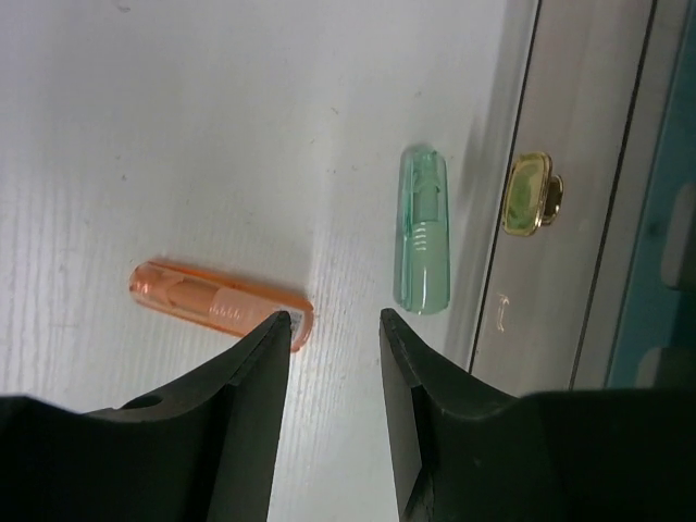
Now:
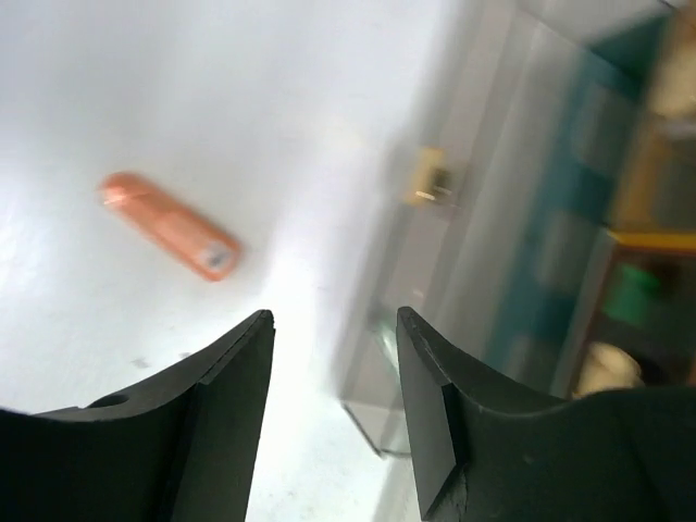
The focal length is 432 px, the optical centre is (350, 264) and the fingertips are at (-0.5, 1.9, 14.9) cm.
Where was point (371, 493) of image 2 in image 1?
out of view
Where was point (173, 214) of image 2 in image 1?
[224, 293]
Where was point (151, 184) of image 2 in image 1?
[185, 266]
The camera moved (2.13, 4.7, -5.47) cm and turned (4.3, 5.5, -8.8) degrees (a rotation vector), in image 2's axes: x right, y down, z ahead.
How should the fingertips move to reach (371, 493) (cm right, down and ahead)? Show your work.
Same point in image 1: out of view, so can't triangulate
Depth by eye ≈ 32.3 cm
Right of the camera ≈ 1.6 cm
Down from the camera ≈ 17.3 cm
From the fingertips = (right, down, depth) - fingertips = (1.6, 17.3, 32.3) - (-0.5, 1.9, 14.9) = (2.1, 15.4, 17.4) cm
Would the fingertips close on that exact spot? no
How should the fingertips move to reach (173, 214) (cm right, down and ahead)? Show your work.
Same point in image 1: (224, 293)
Lens distortion: small
Without the rotation = (224, 293) rotated by (-4.3, -5.5, 8.8) degrees = (171, 303)
Shift in y = 303 - 214 = 89 px
Pixels from centre = 303 - 264 = 39 px
Depth = (focal length × move down - pixels from centre × move ahead) / shift = (432 × 4.7 - 39 × (-5.47)) / 89 = (2030.4 - (-213.33)) / 89 = 2243.73 / 89 = 25.2 cm
Right of the camera = (x - centre x) × depth / focal length = (173 - 350) × 25.2 / 432 = -10.3 cm
Down from the camera = (y - centre y) × depth / focal length = (214 - 264) × 25.2 / 432 = -2.9 cm
From the fingertips = (right, down, depth) - fingertips = (-10.3, -2.9, 25.2) - (-0.5, 1.9, 14.9) = (-9.8, -4.8, 10.3) cm
Would the fingertips close on that exact spot? no
